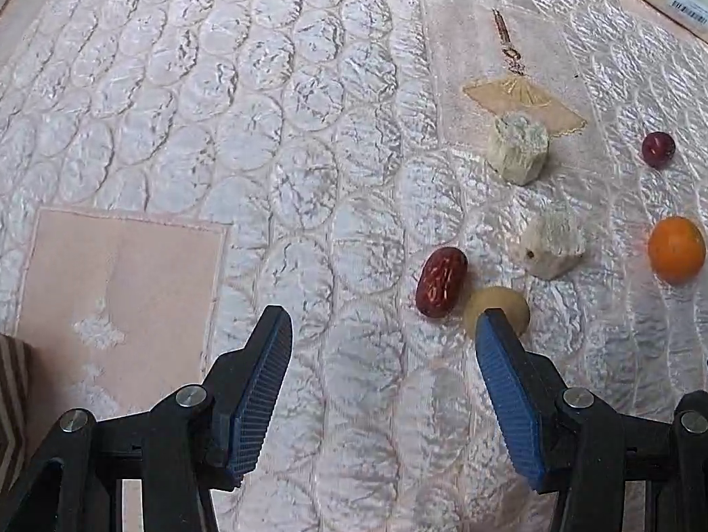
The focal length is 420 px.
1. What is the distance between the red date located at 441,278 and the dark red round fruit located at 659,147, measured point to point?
About 16.6 centimeters
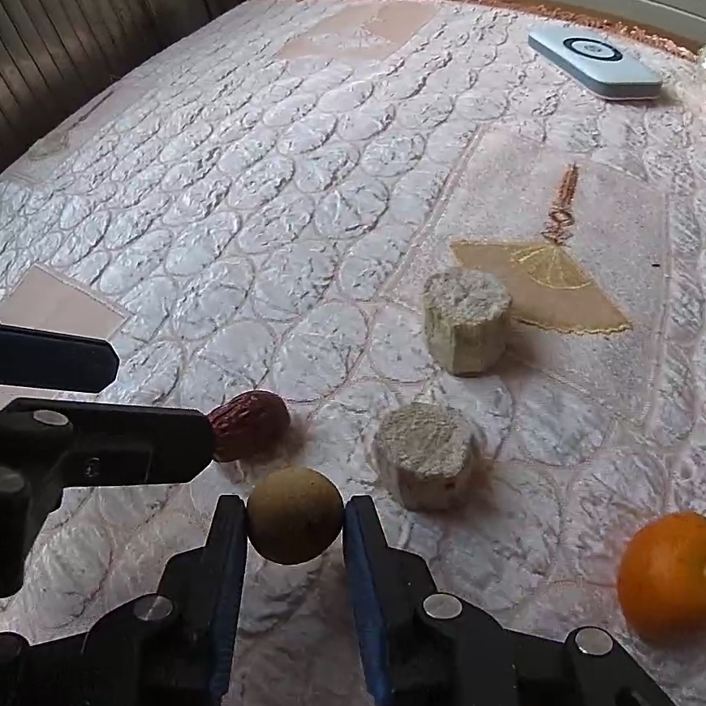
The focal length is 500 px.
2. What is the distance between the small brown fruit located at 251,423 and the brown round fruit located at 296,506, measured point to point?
About 4.4 centimeters
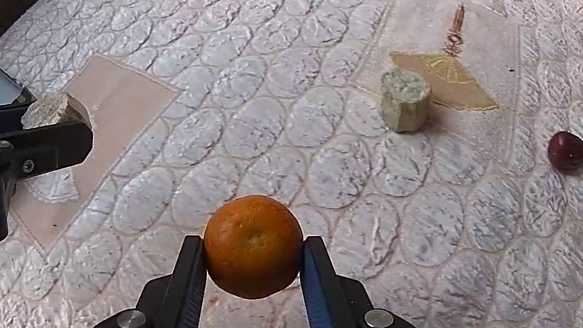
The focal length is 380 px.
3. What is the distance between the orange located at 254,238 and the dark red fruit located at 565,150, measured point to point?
About 18.0 centimeters
